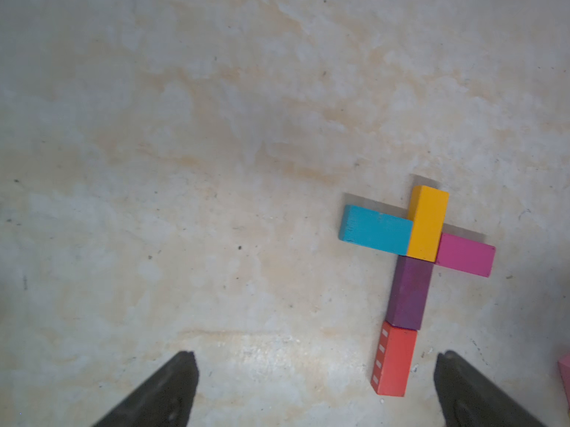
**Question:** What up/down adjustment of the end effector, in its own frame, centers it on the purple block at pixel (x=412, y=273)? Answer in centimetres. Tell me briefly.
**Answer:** Shift 5.3 cm down.

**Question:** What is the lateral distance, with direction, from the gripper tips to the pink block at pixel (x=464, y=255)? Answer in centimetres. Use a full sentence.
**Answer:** Measured left/right from the fingertips, the pink block at pixel (x=464, y=255) sits 14.3 cm right.

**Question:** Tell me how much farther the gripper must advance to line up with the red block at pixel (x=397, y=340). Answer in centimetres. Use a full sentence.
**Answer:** In the pointing direction, the distance still to close between the jaws and the red block at pixel (x=397, y=340) is 8.6 cm.

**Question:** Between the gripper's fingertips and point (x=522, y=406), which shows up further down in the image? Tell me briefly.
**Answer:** Point (x=522, y=406) is further down in the image.

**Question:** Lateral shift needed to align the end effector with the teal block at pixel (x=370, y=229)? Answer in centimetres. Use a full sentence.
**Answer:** The left/right gap between the gripper fingers and the teal block at pixel (x=370, y=229) measures 5.3 cm right.

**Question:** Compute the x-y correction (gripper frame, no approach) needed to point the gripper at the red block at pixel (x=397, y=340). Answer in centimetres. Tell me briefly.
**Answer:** The gripper should go 7.9 cm right and 10.1 cm down.

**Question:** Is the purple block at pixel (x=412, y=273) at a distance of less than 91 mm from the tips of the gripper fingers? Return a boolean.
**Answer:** false

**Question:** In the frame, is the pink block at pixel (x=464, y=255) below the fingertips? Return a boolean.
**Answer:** False.

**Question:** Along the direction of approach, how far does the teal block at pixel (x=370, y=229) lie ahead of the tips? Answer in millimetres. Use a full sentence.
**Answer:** The fingertips would come level with the teal block at pixel (x=370, y=229) after a forward move of 119 mm.

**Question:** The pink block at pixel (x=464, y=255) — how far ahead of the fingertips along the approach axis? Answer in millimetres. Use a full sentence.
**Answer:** Ignoring sideways offset, the pink block at pixel (x=464, y=255) is ahead of the fingertips along the gripper's pointing direction by 125 mm.

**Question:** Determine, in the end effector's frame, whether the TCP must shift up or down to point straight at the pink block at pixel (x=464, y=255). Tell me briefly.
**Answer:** Go down.

